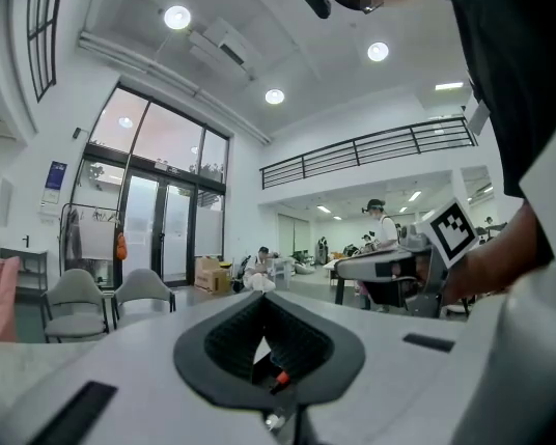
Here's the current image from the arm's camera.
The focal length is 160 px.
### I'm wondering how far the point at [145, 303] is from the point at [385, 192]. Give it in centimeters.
About 624.1 cm

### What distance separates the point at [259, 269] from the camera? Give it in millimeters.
About 2972 mm

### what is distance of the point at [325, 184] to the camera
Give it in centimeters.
About 417.0 cm

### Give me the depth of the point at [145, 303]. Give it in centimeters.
About 201.0 cm

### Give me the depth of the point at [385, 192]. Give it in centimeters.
About 408.4 cm

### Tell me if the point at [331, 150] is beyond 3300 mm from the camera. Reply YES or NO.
YES

